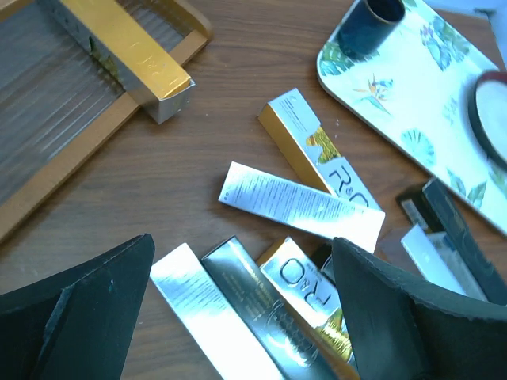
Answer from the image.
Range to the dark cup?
The depth is 40.4 centimeters.
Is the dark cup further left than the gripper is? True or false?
False
